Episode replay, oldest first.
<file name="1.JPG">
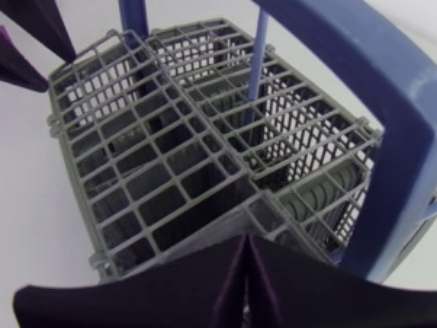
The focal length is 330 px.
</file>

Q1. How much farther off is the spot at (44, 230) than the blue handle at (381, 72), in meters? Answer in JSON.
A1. {"value_m": 0.218}

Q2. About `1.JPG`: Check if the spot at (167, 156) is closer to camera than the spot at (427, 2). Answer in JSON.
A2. {"value": true}

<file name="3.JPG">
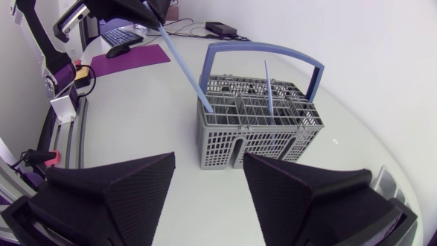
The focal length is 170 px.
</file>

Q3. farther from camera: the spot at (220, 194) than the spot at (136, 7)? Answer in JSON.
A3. {"value": true}

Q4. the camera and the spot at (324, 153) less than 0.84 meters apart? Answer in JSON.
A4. {"value": true}

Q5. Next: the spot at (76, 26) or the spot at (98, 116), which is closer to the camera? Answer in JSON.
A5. {"value": "spot at (98, 116)"}

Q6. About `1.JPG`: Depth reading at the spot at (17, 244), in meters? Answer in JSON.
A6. {"value_m": 0.259}

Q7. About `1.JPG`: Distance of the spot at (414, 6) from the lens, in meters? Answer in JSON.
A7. {"value_m": 0.464}

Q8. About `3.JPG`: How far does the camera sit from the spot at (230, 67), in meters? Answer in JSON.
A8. {"value_m": 0.648}

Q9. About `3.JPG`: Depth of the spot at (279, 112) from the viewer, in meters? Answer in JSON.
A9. {"value_m": 0.276}

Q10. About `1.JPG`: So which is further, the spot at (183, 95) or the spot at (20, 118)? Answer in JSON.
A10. {"value": "spot at (20, 118)"}

